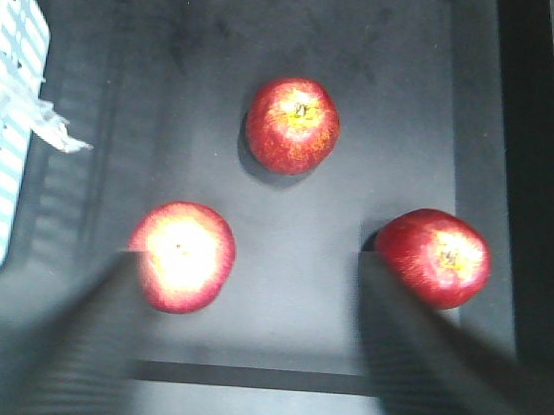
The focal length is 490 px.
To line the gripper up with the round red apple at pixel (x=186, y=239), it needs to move forty-three millimetres left.
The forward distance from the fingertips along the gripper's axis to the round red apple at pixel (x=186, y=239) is one hundred ninety-two millimetres.
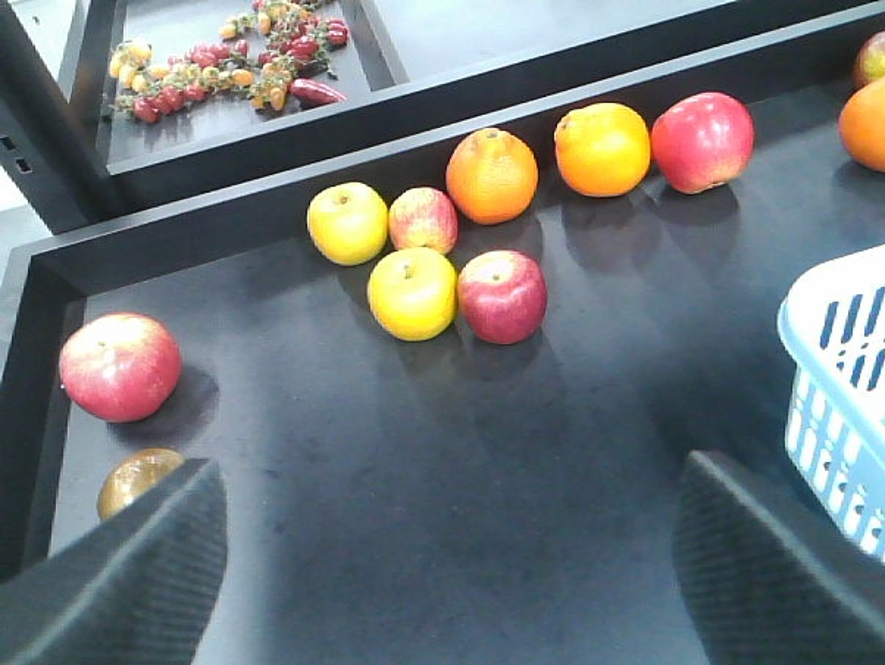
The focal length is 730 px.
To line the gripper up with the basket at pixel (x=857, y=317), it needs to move two hundred sixty millimetres right.
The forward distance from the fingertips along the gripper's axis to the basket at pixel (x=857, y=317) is three hundred twenty-five millimetres.
